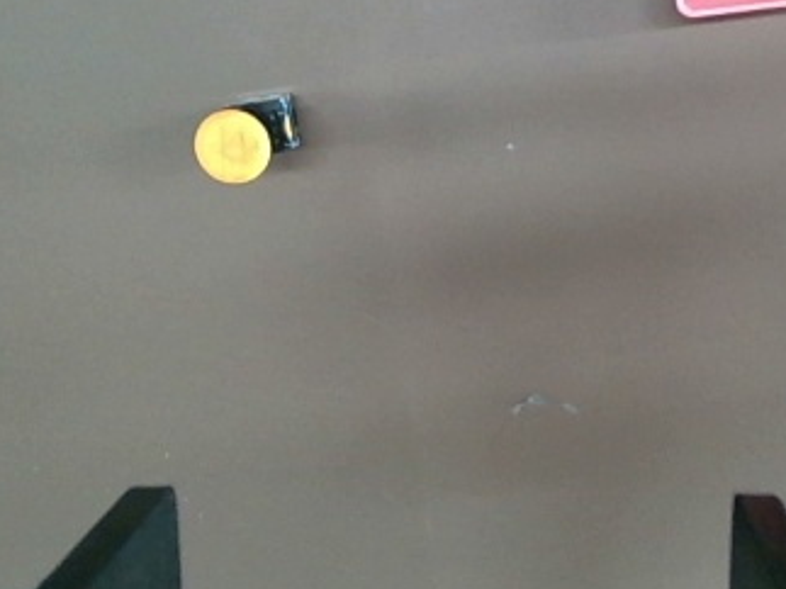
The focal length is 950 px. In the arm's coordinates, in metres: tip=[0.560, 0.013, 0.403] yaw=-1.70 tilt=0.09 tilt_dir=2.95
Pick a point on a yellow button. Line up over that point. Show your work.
Yellow button: at (232, 139)
Where the gripper would land: (505, 132)
Offset right in the picture ≈ -0.139 m
Offset up in the picture ≈ 0.010 m
Picture right, in the arm's axes = (cos(yaw), sin(yaw)) = (cos(-1.70), sin(-1.70)) = (-0.129, -0.992)
Picture up, in the arm's axes = (-sin(yaw), cos(yaw)) = (0.992, -0.129)
Move = offset right × picture right + offset up × picture up = -0.139 × (-0.129, -0.992) + 0.010 × (0.992, -0.129) = (0.028, 0.137) m
Target = tip + move = (0.560, 0.013) + (0.028, 0.137) = (0.588, 0.150) m
Distance to move = √(0.028² + 0.137²) = 0.140 m
Lined up before moving (within 0.02 m)? 0.140 ≥ 0.02, so no
